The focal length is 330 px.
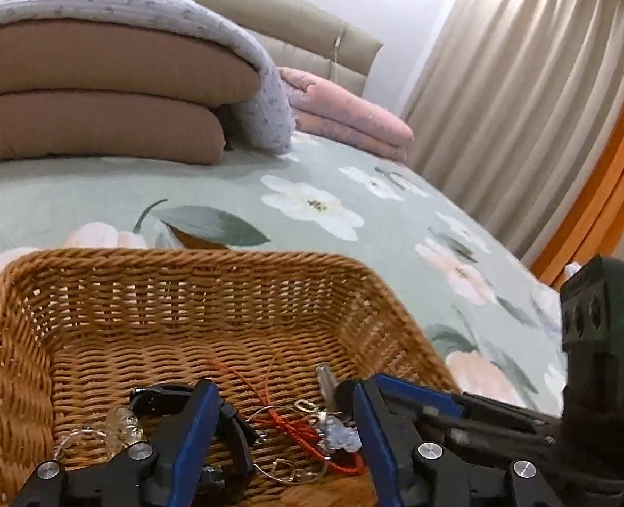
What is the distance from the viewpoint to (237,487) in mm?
116

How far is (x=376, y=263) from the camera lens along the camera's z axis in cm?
47.4

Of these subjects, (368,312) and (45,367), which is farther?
(368,312)

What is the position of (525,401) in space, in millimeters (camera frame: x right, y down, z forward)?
(301, 189, 349)

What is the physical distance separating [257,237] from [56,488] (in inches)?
14.22

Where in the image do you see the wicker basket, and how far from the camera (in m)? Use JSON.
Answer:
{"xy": [30, 364], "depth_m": 0.122}

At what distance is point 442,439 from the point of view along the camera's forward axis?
0.339 feet

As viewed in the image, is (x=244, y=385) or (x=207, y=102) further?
(x=207, y=102)

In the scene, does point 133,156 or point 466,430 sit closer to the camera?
point 466,430

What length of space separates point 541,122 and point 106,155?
6.311ft

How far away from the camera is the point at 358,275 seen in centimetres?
28.6

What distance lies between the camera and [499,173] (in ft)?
5.281

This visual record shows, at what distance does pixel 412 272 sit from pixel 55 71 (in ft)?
2.054

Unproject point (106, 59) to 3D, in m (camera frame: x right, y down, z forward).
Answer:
(-0.285, -0.297, 0.348)

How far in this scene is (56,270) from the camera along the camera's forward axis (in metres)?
0.154

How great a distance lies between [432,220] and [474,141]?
4.002 ft

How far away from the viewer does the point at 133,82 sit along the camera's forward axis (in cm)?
39.9

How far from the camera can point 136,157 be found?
0.467m
